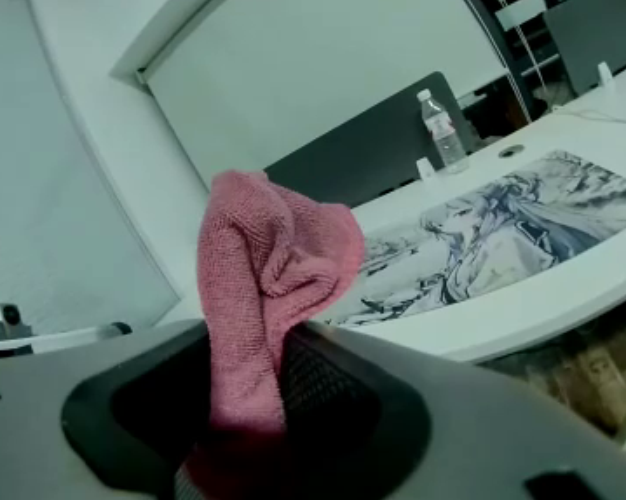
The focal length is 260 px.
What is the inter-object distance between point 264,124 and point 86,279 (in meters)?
0.851

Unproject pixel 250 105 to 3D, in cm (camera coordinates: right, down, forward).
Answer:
(-23.3, -56.5, 90.9)

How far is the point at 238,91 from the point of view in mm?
886

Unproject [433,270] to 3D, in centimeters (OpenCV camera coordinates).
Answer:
(19.0, 3.7, 42.5)

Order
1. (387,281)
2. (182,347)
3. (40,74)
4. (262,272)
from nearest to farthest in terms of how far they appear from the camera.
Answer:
(182,347) → (262,272) → (387,281) → (40,74)

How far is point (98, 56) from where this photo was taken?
0.713 m

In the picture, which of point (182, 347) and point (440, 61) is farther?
point (440, 61)

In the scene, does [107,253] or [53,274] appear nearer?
[53,274]

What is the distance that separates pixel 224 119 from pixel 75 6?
1.039m

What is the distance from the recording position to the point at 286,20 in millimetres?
724

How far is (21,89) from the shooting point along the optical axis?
1.482 feet

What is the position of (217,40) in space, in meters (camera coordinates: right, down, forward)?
(-0.355, -0.829, 0.788)

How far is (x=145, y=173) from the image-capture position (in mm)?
885

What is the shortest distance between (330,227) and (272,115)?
0.964m

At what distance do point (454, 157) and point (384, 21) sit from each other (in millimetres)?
531

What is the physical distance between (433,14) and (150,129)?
122.1 cm

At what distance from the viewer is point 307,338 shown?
0.316ft

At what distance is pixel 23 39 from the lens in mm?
415

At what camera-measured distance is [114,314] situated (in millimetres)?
706

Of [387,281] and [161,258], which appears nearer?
[387,281]

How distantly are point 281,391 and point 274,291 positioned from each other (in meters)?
0.046

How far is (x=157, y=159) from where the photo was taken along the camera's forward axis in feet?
3.117

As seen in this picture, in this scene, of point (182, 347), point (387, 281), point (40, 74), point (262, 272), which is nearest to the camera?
point (182, 347)
